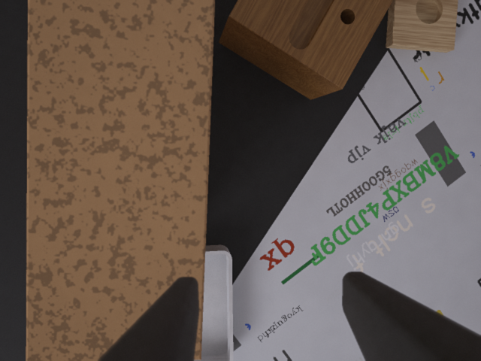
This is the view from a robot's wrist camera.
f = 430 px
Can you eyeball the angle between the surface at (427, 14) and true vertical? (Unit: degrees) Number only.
90

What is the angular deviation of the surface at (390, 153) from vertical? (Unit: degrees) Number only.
90

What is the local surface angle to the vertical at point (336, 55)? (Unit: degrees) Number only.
90

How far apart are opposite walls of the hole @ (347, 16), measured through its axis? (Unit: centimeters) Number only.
1

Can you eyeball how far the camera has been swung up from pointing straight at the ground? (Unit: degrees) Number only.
9

